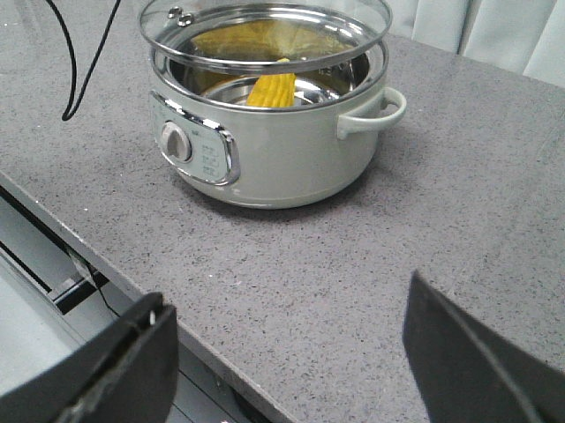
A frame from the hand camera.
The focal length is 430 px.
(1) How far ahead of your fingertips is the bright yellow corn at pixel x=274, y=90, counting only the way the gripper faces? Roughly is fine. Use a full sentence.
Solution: Measured along the approach axis, the fingertips are short of the bright yellow corn at pixel x=274, y=90 by 0.38 metres.
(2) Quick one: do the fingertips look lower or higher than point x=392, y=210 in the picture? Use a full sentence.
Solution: The fingertips are lower in the picture.
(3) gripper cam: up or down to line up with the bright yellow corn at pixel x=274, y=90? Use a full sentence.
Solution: To aim directly at the bright yellow corn at pixel x=274, y=90, the end effector must shift, in its own camera frame, up.
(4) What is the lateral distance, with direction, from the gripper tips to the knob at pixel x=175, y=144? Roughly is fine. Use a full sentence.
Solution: The lateral move that lines the hand up with the knob at pixel x=175, y=144 is 0.10 metres left.
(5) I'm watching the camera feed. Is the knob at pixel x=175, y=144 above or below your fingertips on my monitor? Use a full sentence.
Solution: The knob at pixel x=175, y=144 appears above the fingertips in the shot.
